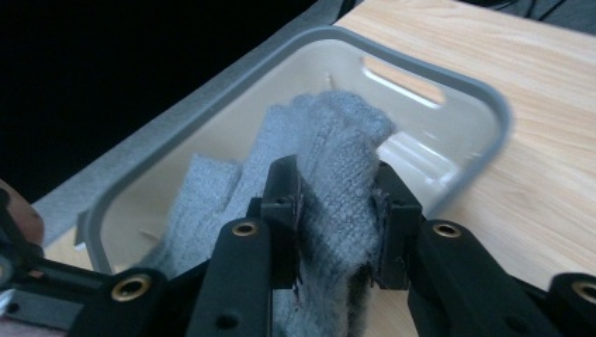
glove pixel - <331, 148>
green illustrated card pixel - Not visible.
